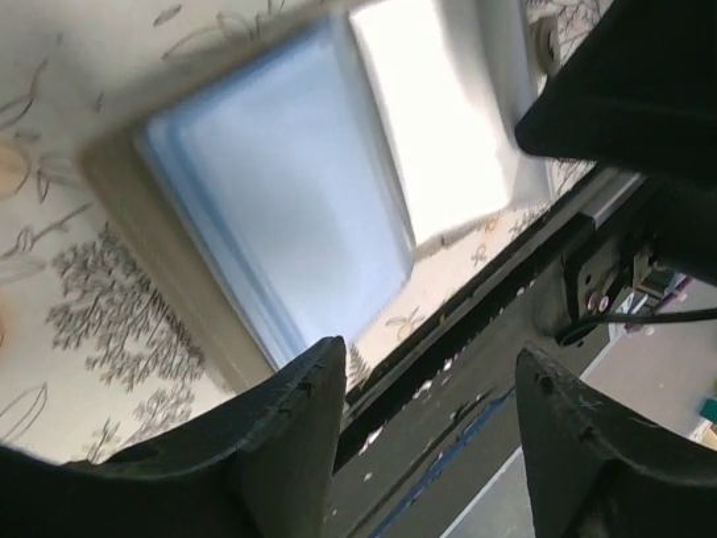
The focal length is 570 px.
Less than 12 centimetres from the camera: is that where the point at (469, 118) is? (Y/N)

N

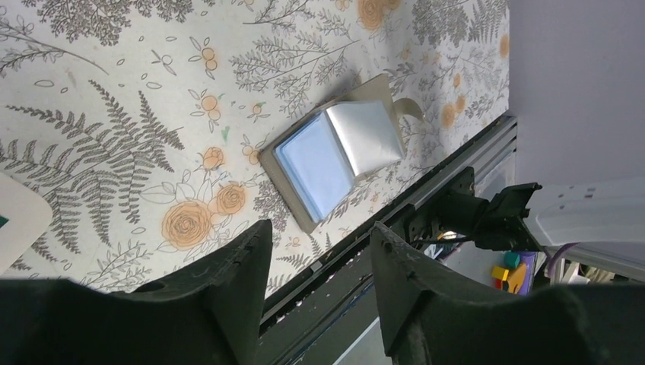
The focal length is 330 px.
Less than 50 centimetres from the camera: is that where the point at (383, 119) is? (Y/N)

Y

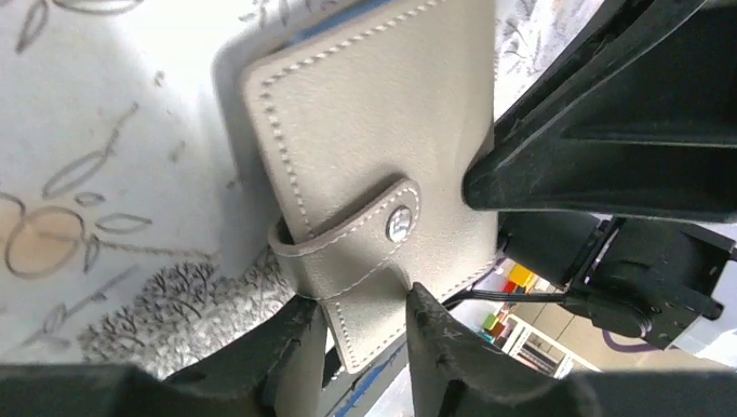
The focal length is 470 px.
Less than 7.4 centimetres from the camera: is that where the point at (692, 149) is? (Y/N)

N

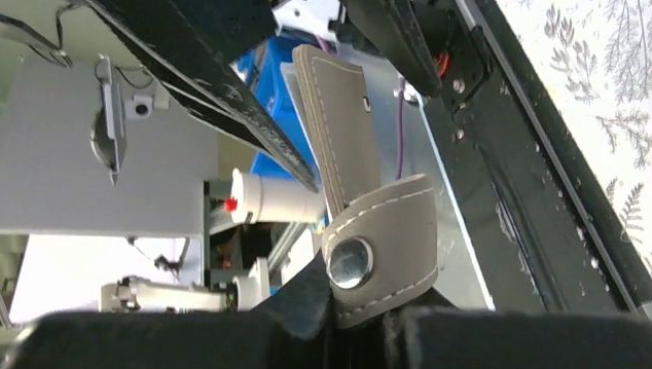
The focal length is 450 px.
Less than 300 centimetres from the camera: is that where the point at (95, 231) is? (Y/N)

Y

